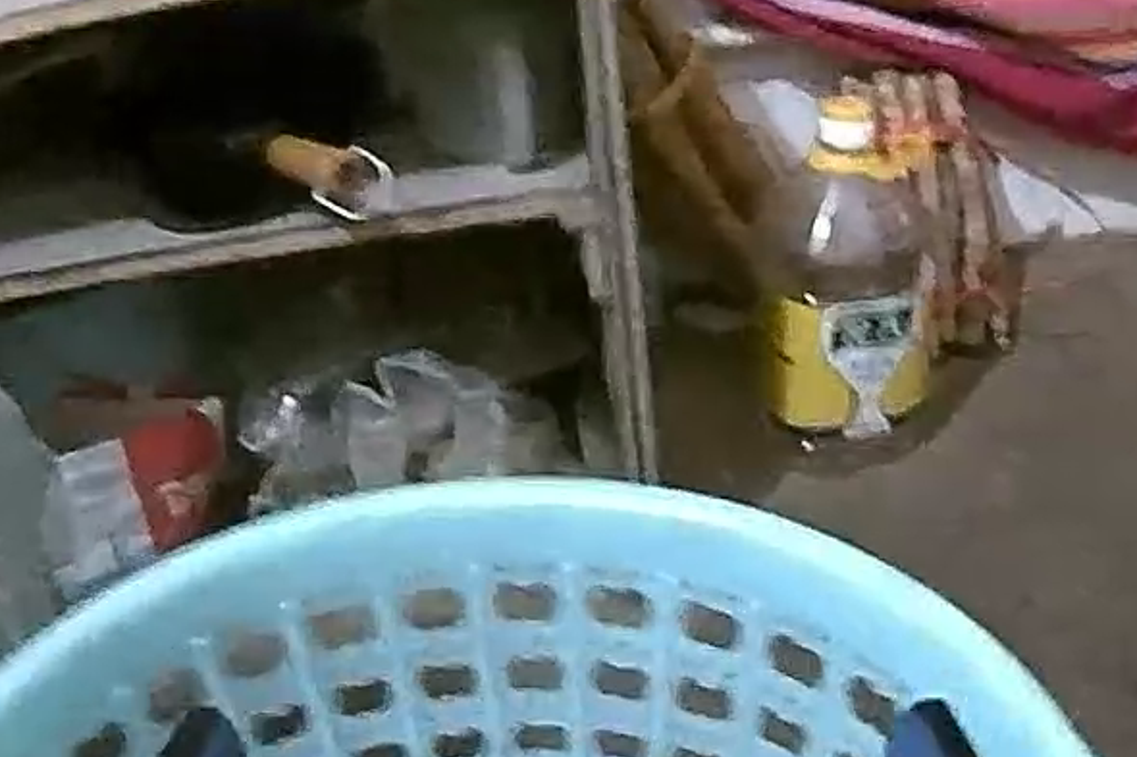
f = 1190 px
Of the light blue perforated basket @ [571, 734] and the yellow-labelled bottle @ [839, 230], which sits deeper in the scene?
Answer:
The yellow-labelled bottle, by depth.
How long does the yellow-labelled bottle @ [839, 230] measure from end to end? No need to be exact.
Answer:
It measures roughly 12 inches.
